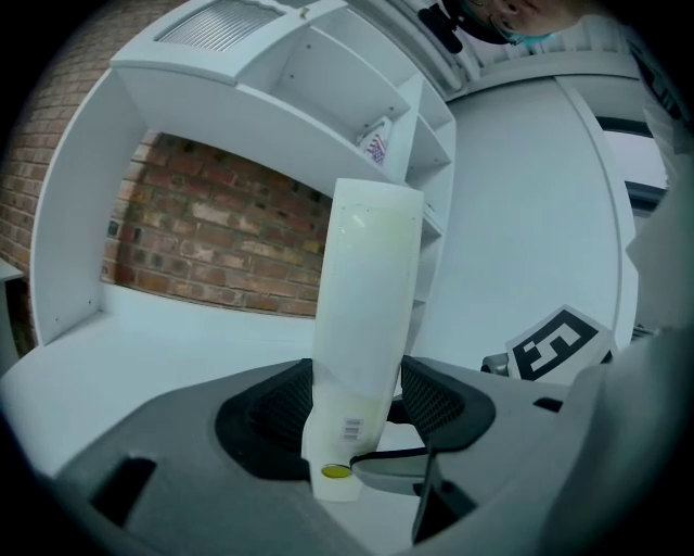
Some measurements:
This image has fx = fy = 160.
Q1. Which is the more distant of pixel column 429, row 332 and the brick wall at pixel column 217, row 245?
A1. pixel column 429, row 332

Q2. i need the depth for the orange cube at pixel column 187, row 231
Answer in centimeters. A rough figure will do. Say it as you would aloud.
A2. no orange cube visible

Q3. Need depth of pixel column 400, row 319 from the camera. Answer in centimeters. A rough figure will do. Say it as you would aloud.
A3. nine centimetres

